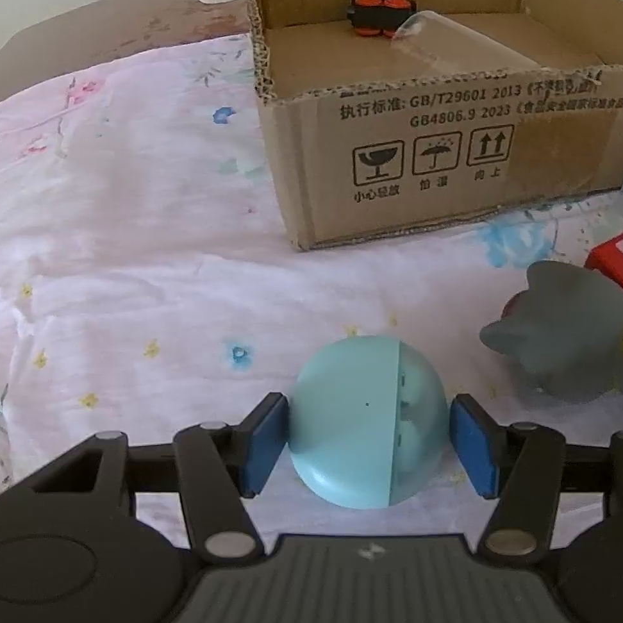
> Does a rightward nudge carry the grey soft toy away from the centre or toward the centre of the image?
away from the centre
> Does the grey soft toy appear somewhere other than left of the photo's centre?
yes
